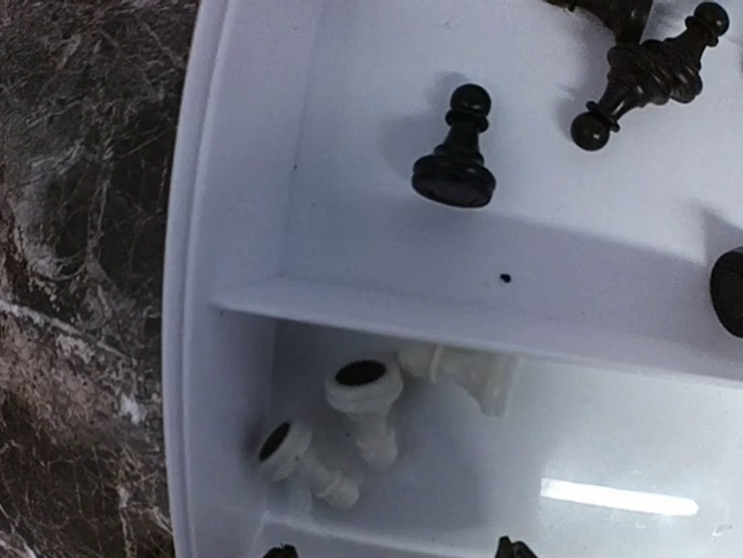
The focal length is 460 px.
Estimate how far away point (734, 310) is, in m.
0.081
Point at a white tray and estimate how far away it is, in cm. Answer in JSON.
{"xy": [315, 99], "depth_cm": 8.9}
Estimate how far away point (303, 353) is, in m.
0.100
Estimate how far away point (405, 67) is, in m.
0.087
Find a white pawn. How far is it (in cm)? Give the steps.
Position in the image: (289, 455)
Opposite edges: (263, 443), (352, 479)
Size in pixels = sqrt((352 - 263)^2 + (479 - 443)^2) = 96 px
Actual size: about 2.3 cm
Distance = focal length * actual size / size in pixels = 460 * 2.3 / 96 = 11.0 cm
